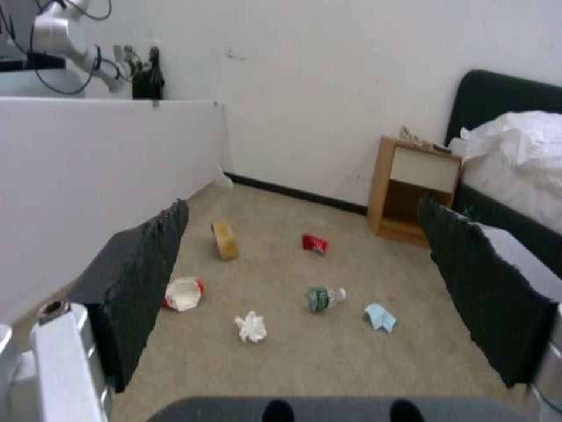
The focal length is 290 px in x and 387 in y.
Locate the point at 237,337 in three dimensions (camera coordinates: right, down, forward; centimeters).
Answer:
(-13.3, 27.5, 81.7)

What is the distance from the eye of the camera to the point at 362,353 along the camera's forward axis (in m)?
0.866

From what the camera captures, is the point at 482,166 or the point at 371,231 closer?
the point at 482,166

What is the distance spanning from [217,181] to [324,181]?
0.737 m

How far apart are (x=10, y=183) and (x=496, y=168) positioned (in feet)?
5.879

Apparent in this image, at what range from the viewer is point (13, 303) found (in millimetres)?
671

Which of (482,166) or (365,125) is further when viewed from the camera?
(365,125)

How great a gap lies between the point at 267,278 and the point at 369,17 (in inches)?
55.79

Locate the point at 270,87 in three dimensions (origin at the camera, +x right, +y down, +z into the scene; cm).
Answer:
(-8.4, -62.2, 190.2)

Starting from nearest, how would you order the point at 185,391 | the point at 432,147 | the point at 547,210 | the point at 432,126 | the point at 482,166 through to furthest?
the point at 185,391 < the point at 547,210 < the point at 482,166 < the point at 432,147 < the point at 432,126

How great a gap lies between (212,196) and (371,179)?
1.068 metres

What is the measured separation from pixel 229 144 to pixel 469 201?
1505mm

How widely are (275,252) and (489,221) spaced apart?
1.046 m

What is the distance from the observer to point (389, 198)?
193.5 centimetres

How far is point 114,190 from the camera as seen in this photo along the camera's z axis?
96.2 cm

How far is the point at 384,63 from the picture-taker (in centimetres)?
180.9

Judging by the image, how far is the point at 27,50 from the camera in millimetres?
1150

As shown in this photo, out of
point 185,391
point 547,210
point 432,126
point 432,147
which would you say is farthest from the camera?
point 432,126

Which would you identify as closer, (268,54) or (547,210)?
(547,210)

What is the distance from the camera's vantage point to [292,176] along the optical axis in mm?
2004

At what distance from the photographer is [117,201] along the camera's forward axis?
0.986 m

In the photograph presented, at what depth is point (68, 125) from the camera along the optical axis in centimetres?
74.7

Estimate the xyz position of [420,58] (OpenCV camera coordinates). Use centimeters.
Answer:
(86.7, -72.1, 178.3)
